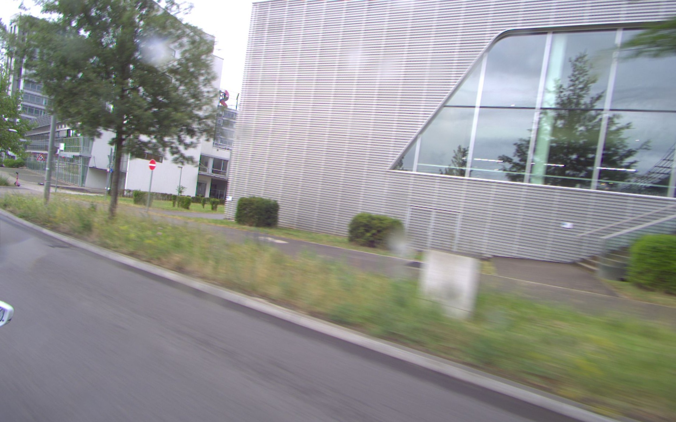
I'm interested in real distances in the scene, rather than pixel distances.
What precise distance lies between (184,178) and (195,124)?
1744 inches

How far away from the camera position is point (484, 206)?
15808 millimetres

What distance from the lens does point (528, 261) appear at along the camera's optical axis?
1456 centimetres

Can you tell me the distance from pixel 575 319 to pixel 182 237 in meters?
8.34

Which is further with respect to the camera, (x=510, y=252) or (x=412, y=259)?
(x=510, y=252)

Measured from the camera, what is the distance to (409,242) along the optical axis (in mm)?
17115

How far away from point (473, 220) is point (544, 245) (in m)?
3.05

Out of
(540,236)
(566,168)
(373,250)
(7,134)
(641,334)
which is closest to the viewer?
(641,334)

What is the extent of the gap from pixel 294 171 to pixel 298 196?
144cm

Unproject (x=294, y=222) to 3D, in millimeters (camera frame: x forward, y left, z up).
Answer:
(19753, 2551, -88)

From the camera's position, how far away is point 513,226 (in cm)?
1538

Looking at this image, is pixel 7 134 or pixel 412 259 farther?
pixel 7 134

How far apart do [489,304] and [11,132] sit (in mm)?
46277

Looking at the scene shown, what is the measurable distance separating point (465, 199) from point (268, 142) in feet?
37.9

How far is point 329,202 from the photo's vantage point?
18997mm

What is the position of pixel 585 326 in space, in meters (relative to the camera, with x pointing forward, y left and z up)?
(5.46, -3.86, -1.61)

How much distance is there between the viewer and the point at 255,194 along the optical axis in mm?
20929

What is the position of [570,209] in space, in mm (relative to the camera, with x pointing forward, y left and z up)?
(14577, -9674, 462)

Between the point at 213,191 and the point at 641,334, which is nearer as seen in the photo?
the point at 641,334

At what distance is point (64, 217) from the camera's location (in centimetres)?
1103

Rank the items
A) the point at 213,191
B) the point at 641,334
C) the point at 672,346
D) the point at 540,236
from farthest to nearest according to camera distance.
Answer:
the point at 213,191 > the point at 540,236 > the point at 641,334 > the point at 672,346

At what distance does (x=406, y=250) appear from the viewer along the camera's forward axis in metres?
16.4

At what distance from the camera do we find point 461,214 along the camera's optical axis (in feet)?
53.2
